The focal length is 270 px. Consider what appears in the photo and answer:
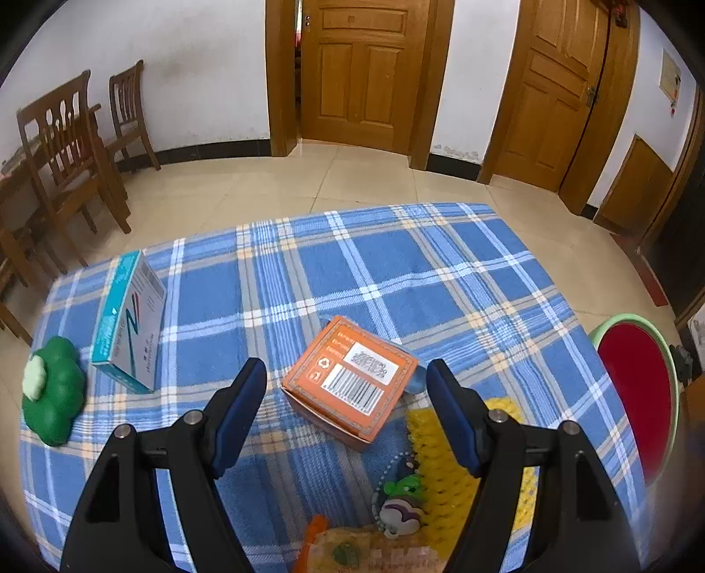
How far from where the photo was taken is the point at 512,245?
248mm

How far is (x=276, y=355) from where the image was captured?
164mm

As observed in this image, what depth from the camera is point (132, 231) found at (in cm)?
110.7

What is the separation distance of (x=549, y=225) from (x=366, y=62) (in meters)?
1.517

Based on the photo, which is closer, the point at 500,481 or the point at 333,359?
the point at 500,481

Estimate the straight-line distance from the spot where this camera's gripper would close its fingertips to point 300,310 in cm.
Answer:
6.8

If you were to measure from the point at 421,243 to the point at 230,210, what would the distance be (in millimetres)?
1214

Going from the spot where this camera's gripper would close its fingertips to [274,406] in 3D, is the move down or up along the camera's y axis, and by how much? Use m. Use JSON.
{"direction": "down", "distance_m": 0.032}

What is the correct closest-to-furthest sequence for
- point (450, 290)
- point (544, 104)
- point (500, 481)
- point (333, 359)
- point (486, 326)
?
point (500, 481), point (333, 359), point (486, 326), point (450, 290), point (544, 104)

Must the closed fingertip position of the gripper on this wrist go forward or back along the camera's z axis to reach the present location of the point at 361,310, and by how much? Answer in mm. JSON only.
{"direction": "forward", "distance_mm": 58}

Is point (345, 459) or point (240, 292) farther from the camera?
point (240, 292)

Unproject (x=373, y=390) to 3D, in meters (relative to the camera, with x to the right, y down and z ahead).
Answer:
(0.010, 0.040, 0.103)

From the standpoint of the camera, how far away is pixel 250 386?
0.093 m

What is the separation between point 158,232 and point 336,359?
4.646 ft

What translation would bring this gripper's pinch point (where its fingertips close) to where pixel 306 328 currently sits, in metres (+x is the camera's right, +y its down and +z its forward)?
(-0.029, -0.010, 0.046)

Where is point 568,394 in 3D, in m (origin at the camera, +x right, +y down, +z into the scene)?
(0.167, 0.079, 0.145)

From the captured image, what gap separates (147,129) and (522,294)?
232.7cm

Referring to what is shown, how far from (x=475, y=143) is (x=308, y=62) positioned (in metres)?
1.193

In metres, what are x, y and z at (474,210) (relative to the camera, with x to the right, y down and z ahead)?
(0.145, -0.095, 0.282)

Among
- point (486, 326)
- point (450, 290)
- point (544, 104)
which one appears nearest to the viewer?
point (486, 326)

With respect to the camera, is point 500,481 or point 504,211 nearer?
point 500,481

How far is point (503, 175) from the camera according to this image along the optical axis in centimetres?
164.5

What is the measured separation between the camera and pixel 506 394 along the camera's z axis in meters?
0.149

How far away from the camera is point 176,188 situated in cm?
135.1

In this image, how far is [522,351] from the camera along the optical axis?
0.170 metres

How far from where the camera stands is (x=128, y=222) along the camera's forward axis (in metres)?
1.151

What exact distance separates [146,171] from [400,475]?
2.401 m
